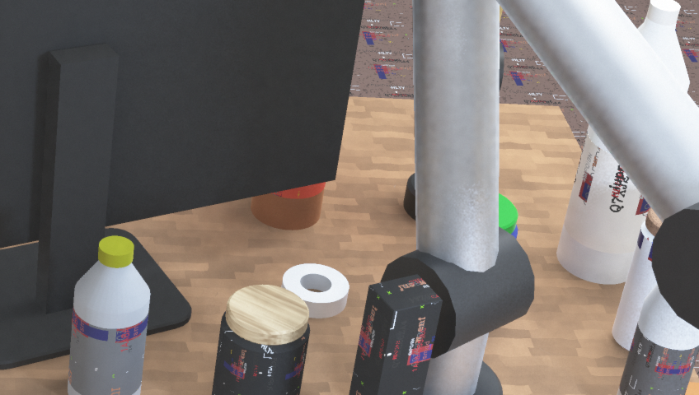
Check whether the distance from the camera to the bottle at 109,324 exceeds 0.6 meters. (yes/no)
Yes
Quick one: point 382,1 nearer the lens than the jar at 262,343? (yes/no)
No
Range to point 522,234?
1.88 meters
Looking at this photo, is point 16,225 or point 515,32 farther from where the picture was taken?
Point 515,32
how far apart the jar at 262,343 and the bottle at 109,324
0.13 meters
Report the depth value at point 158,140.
1.61 meters
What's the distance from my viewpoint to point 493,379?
1.59 meters
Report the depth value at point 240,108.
1.65 meters
